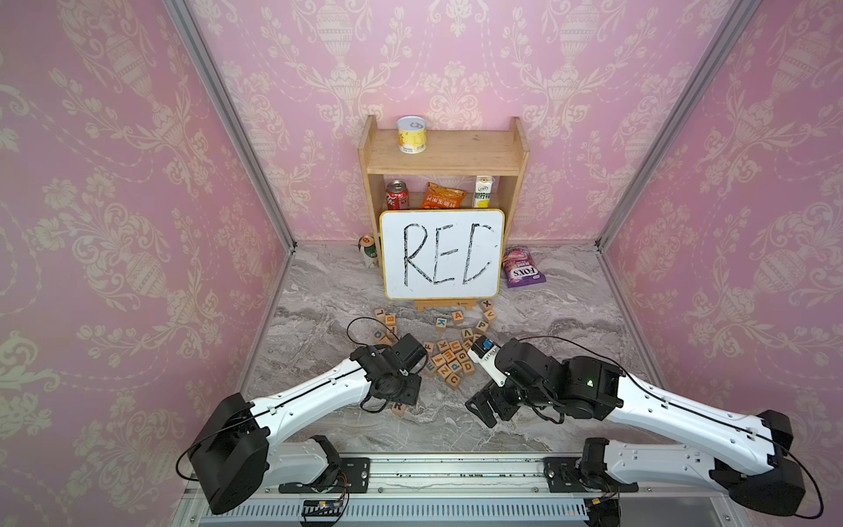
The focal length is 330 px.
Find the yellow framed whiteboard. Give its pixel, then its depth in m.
(458, 260), 0.955 m
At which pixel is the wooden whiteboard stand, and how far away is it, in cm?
(469, 304), 100.9 cm
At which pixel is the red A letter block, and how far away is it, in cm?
(456, 317), 99.4 cm
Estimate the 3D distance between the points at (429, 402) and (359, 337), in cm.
28.8
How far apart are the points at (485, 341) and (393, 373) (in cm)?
18.1
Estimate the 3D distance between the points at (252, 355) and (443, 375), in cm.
59.3
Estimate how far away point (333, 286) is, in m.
1.10
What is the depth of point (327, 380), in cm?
51.7
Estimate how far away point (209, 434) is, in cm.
43.6
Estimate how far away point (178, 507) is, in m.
0.72
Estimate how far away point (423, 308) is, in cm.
103.9
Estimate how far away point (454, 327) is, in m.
1.00
